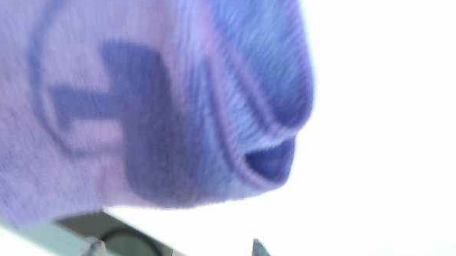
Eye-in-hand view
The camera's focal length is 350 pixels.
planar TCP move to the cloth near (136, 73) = Left: 0.017m, then up: 0.029m.
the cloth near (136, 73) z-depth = 0.117m.
